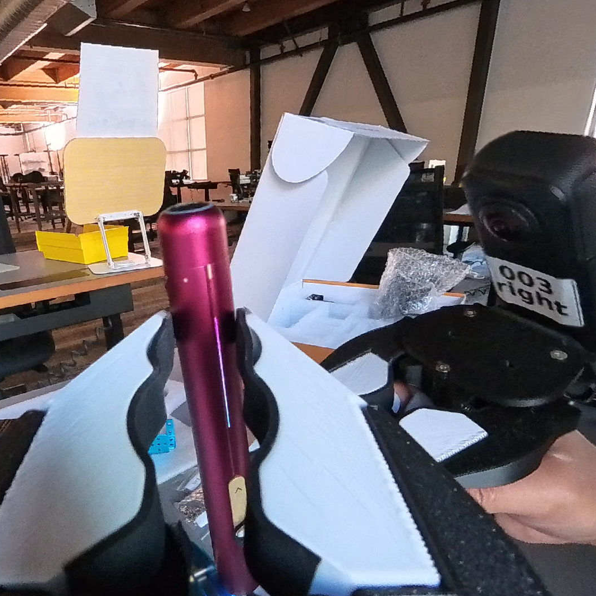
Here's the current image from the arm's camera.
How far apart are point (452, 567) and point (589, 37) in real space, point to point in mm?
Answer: 6928
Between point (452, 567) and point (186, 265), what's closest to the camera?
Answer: point (452, 567)
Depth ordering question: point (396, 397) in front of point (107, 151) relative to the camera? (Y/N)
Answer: Y.
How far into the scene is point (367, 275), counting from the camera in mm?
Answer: 2616
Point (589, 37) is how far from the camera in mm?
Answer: 5805
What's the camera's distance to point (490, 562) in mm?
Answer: 68
